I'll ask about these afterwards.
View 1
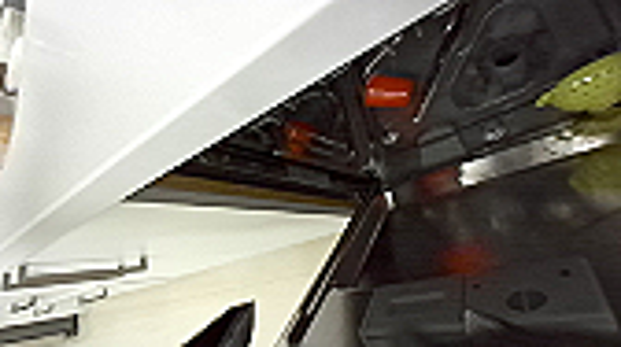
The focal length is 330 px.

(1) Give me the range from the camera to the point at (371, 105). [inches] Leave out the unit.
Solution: 32.4
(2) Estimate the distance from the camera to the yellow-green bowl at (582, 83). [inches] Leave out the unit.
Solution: 24.3
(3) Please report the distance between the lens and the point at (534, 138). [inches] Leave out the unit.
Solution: 29.0
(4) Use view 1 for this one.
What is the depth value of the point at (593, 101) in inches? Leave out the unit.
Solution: 25.0
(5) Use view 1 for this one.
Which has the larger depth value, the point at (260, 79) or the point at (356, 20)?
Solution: point at (260, 79)
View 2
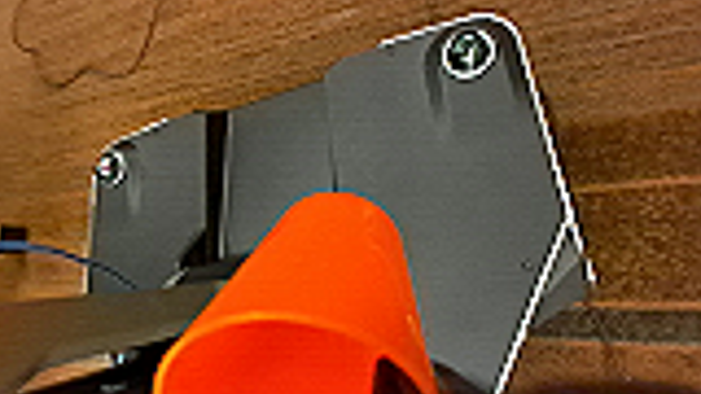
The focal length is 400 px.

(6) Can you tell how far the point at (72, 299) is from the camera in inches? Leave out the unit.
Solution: 8.2
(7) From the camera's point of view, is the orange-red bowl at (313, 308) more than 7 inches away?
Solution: no
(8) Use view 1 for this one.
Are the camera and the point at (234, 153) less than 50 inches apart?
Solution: yes
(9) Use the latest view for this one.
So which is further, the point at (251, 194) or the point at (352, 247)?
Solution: point at (251, 194)
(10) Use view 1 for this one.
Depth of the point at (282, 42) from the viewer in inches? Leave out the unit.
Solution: 5.3
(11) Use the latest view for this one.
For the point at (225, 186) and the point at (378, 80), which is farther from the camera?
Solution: point at (225, 186)
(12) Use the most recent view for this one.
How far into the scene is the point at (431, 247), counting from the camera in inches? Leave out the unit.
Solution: 16.0
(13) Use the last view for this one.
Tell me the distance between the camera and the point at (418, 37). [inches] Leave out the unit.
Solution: 18.1
